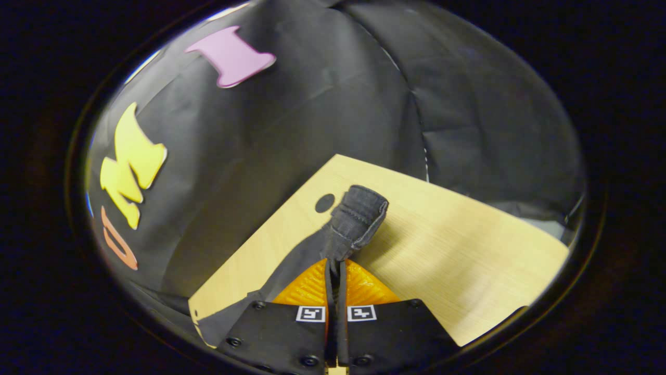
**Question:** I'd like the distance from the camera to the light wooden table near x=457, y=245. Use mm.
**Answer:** The light wooden table near x=457, y=245 sits about 151 mm away.

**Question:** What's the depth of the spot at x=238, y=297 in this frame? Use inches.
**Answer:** Its depth is about 11.7 in.

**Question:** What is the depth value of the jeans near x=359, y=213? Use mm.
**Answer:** Maybe 132 mm.

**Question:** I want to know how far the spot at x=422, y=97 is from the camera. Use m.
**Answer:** The camera is 0.478 m from the spot at x=422, y=97.

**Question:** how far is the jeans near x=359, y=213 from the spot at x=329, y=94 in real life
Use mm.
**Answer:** Looks like 447 mm.

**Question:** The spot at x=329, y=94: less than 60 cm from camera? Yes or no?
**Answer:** yes

